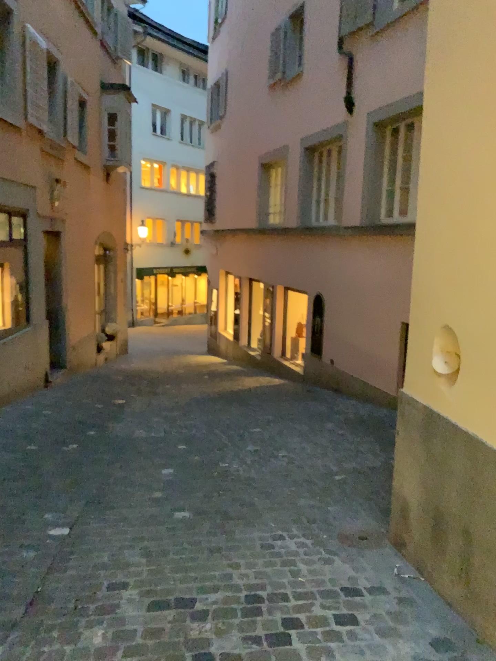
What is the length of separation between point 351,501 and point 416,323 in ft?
4.86

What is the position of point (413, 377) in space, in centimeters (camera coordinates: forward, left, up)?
(288, -87, -28)

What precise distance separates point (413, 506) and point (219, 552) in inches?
41.4

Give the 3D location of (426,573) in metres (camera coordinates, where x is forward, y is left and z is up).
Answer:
(2.67, -0.87, -1.21)

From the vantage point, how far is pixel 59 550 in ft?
9.91

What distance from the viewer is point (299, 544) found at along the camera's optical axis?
3.05 m

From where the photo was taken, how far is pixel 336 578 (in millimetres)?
2686

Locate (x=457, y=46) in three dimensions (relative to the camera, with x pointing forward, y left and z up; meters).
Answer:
(2.39, -0.91, 1.20)

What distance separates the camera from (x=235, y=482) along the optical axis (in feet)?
13.4

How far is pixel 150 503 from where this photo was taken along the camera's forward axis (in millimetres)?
3707

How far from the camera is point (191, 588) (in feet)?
8.55

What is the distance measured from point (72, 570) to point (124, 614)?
52 cm

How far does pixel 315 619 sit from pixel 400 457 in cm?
98

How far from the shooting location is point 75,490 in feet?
13.0

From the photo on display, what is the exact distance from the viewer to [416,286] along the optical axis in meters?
2.80

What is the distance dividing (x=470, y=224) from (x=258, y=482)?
2.52 metres

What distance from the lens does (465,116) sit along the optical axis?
2357 millimetres
